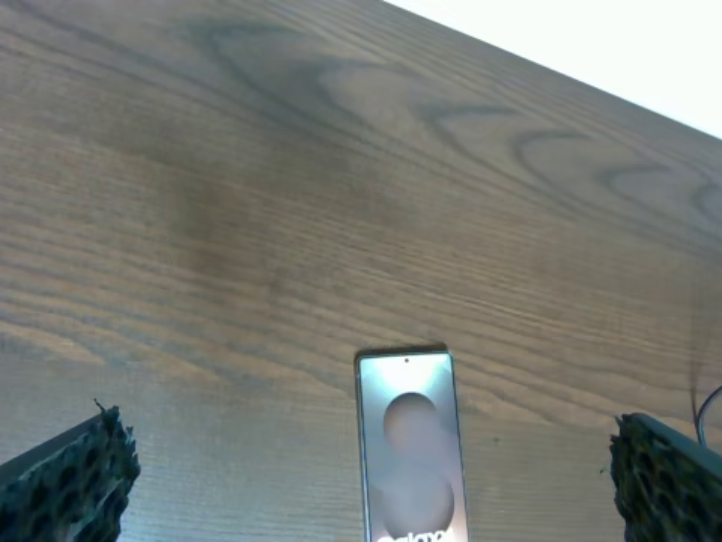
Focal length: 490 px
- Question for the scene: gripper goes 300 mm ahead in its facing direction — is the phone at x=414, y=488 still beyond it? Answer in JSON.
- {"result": false}
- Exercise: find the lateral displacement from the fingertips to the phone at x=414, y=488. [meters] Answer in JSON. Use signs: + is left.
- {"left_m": -0.037}
